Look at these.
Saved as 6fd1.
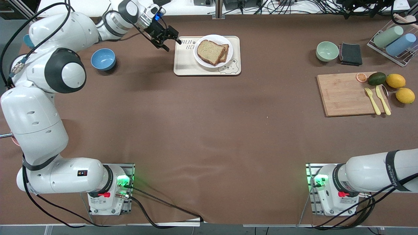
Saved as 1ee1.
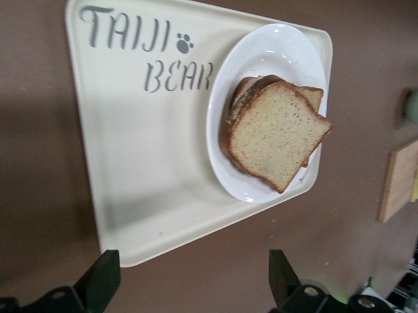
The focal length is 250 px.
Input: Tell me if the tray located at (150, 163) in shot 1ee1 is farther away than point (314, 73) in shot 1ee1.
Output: No.
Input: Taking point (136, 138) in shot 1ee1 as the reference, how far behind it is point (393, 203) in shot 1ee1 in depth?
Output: 55.4 cm.
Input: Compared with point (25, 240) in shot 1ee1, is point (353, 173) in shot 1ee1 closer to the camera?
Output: No.
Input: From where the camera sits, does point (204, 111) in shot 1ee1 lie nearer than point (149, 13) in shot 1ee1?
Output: No.
